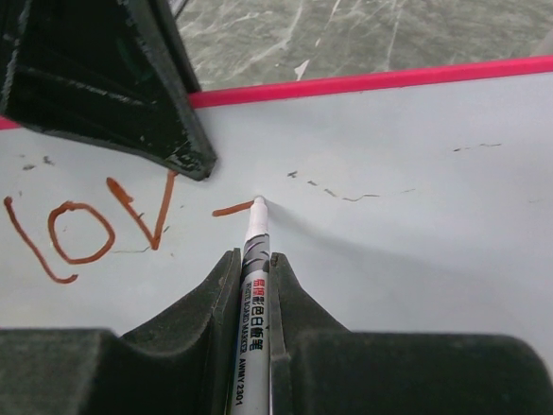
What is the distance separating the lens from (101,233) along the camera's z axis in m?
0.189

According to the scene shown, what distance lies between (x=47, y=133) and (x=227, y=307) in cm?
10.7

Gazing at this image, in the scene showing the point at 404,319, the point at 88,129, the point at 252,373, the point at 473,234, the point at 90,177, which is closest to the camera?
the point at 252,373

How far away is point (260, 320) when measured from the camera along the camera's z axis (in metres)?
0.113

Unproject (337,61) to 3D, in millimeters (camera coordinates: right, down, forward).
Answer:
(65, -154, 436)

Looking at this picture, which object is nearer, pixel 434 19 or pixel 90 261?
pixel 90 261

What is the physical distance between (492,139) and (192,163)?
12.9 centimetres

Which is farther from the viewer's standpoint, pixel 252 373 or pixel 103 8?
pixel 103 8

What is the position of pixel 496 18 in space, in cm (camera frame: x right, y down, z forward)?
(23.4, -20.1, 43.6)

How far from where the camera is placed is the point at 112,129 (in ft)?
0.521

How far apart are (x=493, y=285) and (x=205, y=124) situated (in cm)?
16.9

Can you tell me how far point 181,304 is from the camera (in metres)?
0.095

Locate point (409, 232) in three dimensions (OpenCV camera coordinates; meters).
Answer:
(0.063, 0.012, 0.196)

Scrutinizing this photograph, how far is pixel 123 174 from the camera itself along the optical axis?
177 mm

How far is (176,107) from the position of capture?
0.504 feet

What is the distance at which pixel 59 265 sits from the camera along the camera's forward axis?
7.64 inches

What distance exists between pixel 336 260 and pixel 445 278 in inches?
2.36

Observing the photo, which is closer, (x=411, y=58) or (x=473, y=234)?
(x=473, y=234)

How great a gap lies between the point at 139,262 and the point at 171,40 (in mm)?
101

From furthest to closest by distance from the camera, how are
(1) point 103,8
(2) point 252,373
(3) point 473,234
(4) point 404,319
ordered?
(4) point 404,319, (3) point 473,234, (1) point 103,8, (2) point 252,373

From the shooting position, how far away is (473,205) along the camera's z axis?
191mm

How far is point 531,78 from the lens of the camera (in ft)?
0.553

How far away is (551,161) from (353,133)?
0.305 feet
